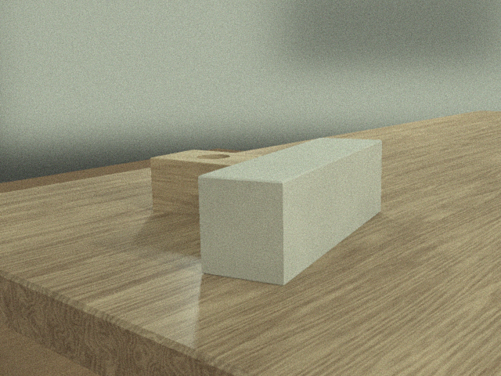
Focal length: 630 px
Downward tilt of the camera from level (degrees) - 11 deg
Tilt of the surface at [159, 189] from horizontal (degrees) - 90 deg
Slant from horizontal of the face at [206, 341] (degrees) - 0 deg
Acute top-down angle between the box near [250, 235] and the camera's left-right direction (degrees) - 63 deg
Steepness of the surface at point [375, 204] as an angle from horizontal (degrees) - 90 deg
